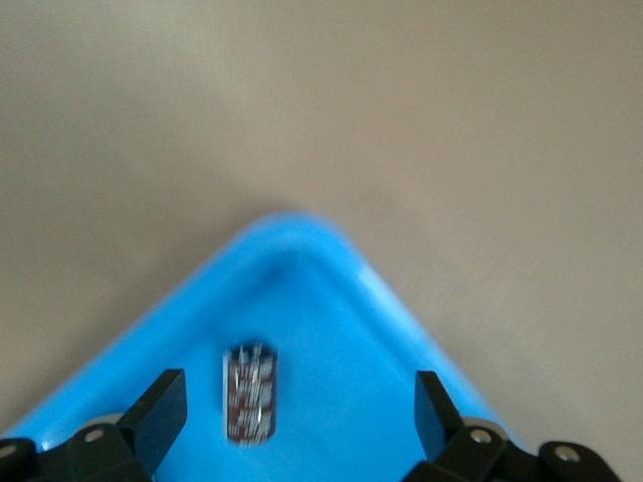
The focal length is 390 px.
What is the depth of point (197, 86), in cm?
21.3
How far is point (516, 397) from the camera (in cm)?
24.2
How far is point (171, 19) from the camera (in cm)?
20.9
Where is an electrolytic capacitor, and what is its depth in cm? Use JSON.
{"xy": [248, 392], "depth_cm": 19.7}
